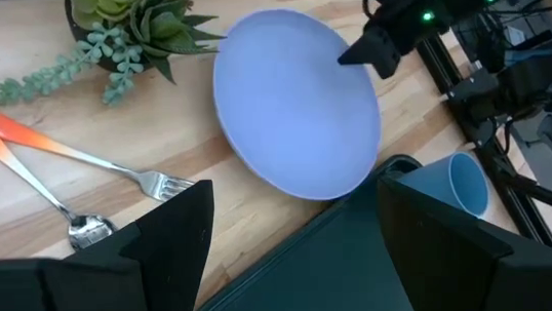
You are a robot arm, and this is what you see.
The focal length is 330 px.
Query: How far must I push the gripper forward so the fingertips line up with the plate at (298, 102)?
Result: 346 millimetres.
Query: The fork: how far in front of the fingers, along the direction the hand points?
Result: 187 millimetres.
Query: need to line the fingers up with the spoon, which way, left or right?
Result: Left.
Query: Quick one: in the hand's frame, is the spoon up or down from the tool line, and how far?
Result: 85 millimetres down.
Query: Sideways move to line up with the plate, please.
Result: 35 millimetres to the right.
Query: What left-right shift would put the TCP in line with the fork?
Result: 140 millimetres to the left.
